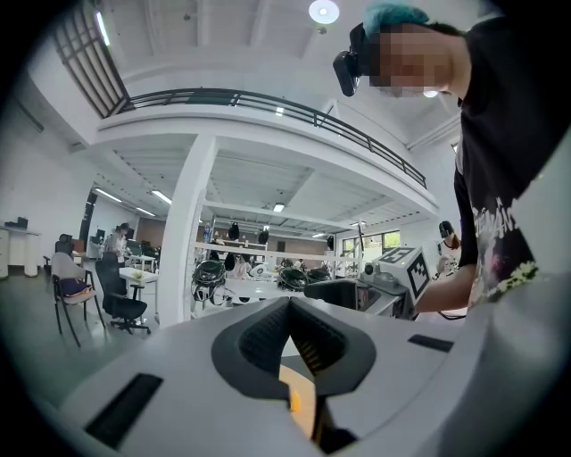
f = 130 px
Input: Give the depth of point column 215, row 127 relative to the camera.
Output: The depth is 1.250 m.
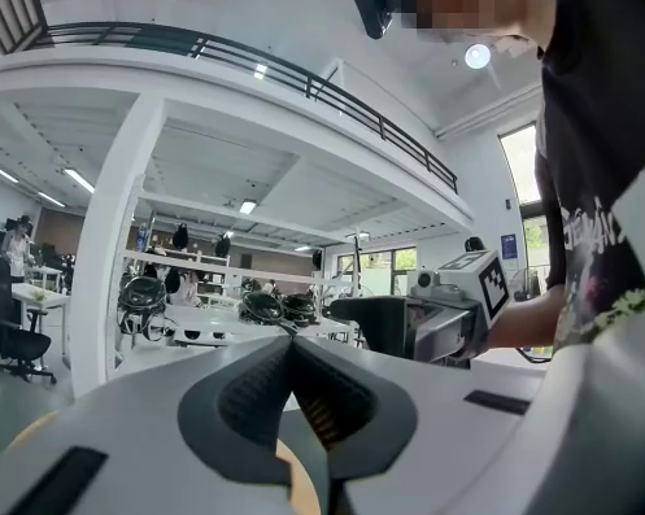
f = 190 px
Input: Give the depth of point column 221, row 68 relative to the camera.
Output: The depth is 1.080 m.
